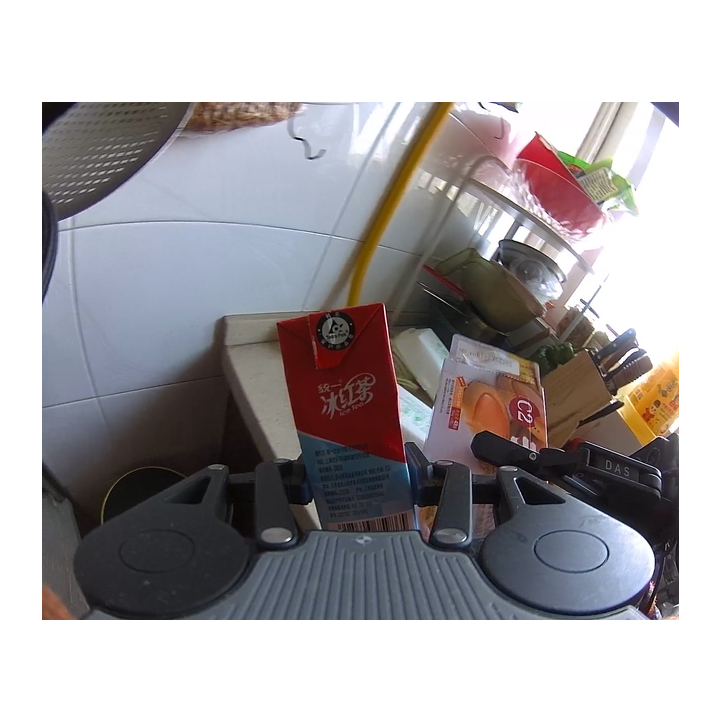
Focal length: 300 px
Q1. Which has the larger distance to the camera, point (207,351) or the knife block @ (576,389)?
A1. My answer is the knife block @ (576,389).

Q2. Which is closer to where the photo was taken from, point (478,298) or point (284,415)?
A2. Point (284,415), I think.

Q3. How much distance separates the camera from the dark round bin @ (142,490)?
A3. Roughly 42.9 centimeters from the viewpoint.

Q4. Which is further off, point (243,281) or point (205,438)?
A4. Looks like point (205,438).

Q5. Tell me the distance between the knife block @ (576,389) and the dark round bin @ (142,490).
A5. They're about 84.7 centimeters apart.

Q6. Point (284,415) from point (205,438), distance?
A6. Just about 28.0 centimeters.

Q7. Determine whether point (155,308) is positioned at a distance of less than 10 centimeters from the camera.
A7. Nope.

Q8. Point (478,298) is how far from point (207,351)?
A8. I'd say 46.3 centimeters.

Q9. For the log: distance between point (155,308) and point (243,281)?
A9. ~11.9 centimeters

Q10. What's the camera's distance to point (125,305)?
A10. 25.4 centimeters from the camera.

